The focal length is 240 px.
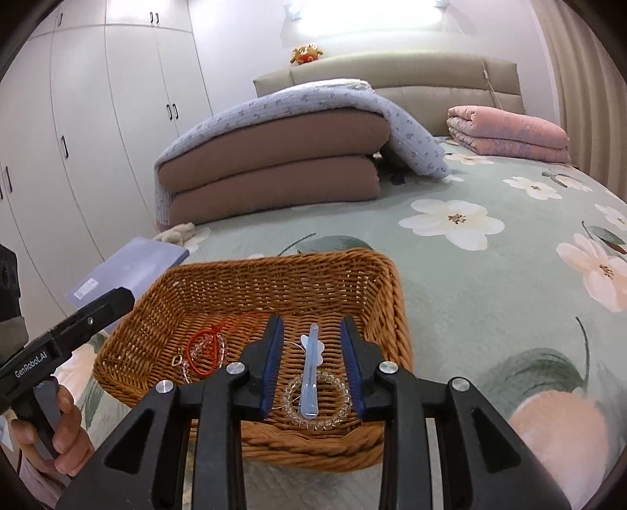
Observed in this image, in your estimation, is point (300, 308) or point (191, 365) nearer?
point (191, 365)

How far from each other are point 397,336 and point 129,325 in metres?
0.273

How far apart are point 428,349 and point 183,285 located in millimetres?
297

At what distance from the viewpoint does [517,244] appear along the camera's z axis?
0.886ft

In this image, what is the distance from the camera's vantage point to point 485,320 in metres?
0.193

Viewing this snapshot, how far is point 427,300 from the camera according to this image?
0.239 m

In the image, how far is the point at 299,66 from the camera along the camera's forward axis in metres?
1.216

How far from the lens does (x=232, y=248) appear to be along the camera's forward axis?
453 millimetres

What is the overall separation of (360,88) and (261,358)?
111.9 cm

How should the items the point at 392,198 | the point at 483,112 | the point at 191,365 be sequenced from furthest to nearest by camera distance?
1. the point at 483,112
2. the point at 392,198
3. the point at 191,365

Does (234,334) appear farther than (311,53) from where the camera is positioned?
No

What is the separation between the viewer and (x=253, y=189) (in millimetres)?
549

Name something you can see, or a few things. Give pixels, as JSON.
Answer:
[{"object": "clear bead bracelet", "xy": [333, 416]}, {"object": "red cord bracelet", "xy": [204, 353]}, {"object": "pale blue hair clip", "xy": [312, 369]}]

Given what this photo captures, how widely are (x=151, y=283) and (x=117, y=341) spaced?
218mm

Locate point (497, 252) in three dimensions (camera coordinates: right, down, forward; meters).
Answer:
(0.264, -0.012, 0.269)

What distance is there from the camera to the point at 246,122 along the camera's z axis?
0.486 m

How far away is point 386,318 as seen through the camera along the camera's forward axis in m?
0.158

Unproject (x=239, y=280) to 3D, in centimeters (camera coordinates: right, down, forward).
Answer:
(-8.3, 2.1, 26.4)
